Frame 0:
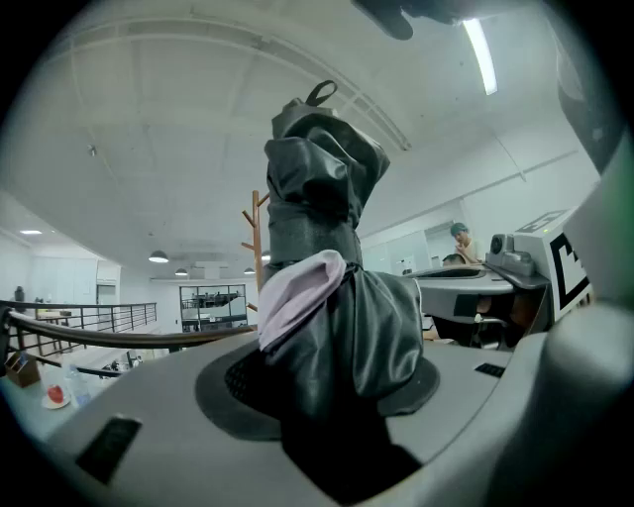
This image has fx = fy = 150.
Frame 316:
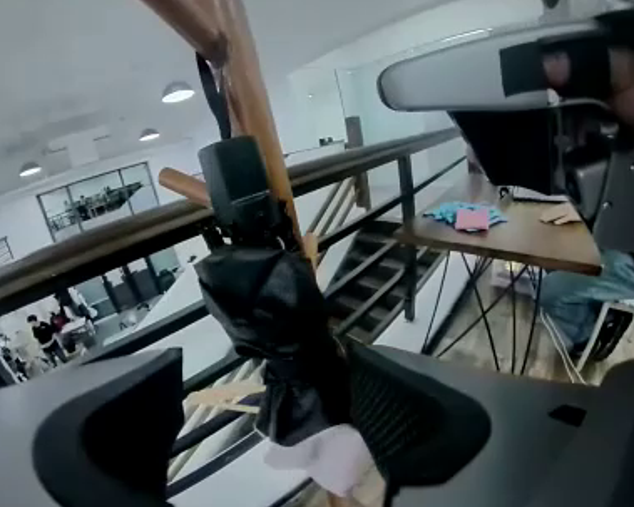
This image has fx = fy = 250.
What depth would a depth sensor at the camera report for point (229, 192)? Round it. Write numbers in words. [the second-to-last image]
two hundred ninety-six centimetres
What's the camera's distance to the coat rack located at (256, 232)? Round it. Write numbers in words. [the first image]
sixty-three centimetres
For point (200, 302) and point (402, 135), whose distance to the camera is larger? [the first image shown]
point (200, 302)
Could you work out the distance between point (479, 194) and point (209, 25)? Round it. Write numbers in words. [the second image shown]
one hundred twenty-five centimetres
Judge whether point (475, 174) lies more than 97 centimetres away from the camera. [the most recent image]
yes
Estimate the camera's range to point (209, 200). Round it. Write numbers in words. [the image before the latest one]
three hundred one centimetres
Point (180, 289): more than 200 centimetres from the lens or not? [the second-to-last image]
yes
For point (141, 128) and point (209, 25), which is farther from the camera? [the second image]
point (141, 128)
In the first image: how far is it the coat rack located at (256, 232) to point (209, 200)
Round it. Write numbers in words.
three hundred forty-nine centimetres
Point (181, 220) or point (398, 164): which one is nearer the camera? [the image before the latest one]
point (398, 164)
